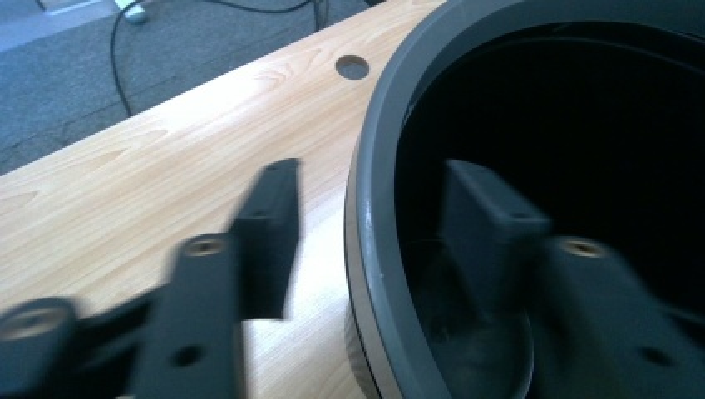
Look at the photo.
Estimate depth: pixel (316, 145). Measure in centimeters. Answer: 44.4cm
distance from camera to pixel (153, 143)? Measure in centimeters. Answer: 41.8cm
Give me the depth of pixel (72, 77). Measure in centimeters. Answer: 119.7cm
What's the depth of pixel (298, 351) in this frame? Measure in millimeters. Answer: 338mm
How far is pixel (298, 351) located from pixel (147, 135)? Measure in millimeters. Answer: 301mm
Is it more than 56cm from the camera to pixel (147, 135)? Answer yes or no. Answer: no
